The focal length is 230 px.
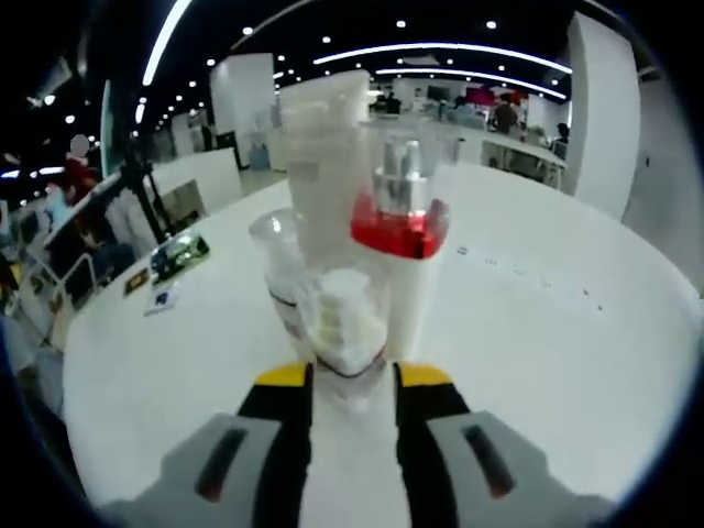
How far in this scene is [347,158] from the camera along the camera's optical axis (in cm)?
8.9

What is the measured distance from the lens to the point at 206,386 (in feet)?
0.483

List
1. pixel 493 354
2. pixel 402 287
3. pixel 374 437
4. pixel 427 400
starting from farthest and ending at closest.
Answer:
pixel 493 354, pixel 374 437, pixel 402 287, pixel 427 400

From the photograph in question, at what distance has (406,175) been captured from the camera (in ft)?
0.248

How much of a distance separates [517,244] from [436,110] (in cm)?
538.4

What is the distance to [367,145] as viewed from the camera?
8.2cm

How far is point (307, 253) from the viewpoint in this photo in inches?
4.23

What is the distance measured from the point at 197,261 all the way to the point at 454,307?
1.168 ft

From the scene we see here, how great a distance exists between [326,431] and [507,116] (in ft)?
13.692

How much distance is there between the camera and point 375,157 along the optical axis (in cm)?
8.1

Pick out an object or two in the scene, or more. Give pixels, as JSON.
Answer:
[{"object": "bottles", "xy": [358, 264]}]

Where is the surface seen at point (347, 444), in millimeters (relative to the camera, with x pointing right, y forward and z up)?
(-4, 117, -122)

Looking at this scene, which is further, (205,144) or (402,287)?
(205,144)

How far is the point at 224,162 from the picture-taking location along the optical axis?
1.567 m

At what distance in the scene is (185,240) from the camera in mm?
357

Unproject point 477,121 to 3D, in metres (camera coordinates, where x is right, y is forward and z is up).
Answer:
(1.802, 2.528, 2.021)

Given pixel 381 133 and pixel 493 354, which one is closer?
pixel 381 133

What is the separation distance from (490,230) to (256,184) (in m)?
3.330
